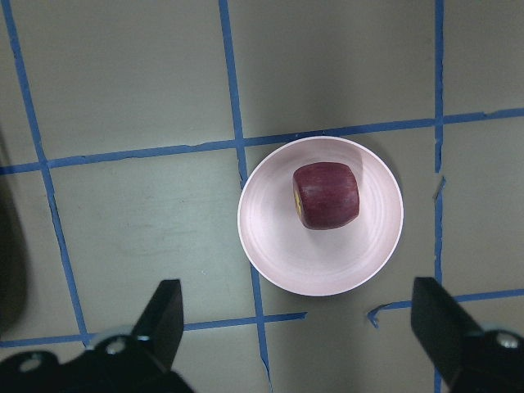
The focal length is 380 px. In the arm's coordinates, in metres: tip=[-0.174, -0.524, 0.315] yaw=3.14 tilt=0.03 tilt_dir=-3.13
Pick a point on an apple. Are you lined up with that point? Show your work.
Apple: pixel (324, 186)
Spot straight below the gripper: (276, 174)
Gap right in the picture: about 0.049 m
Gap up in the picture: about -0.003 m
Picture right, in the arm's axes = (cos(yaw), sin(yaw)) = (cos(3.14), sin(3.14)) = (-1.000, 0.002)
Picture up, in the arm's axes = (-sin(yaw), cos(yaw)) = (-0.002, -1.000)
Move = gap right * picture right + gap up * picture up = 0.049 * (-1.000, 0.002) + (-0.003) * (-0.002, -1.000) = (-0.049, 0.003) m
Goal = tip + move = (-0.174, -0.524) + (-0.049, 0.003) = (-0.223, -0.521) m
Distance to move = sqrt((-0.049)^2 + 0.003^2) = 0.049 m
Lined up (within 0.02 m)? 0.049 >= 0.02, so no
